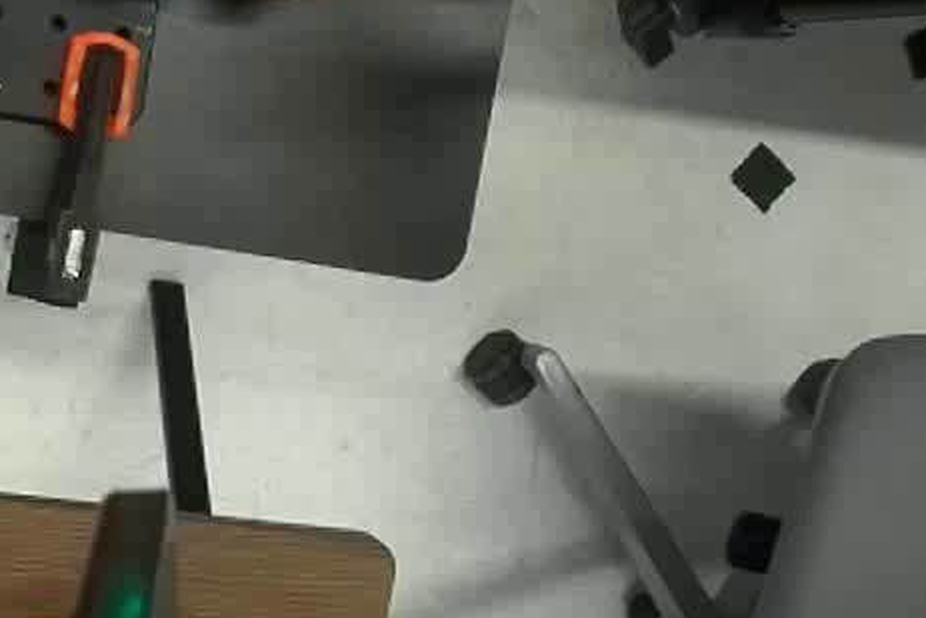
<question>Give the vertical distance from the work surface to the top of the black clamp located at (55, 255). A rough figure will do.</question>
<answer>4 centimeters</answer>
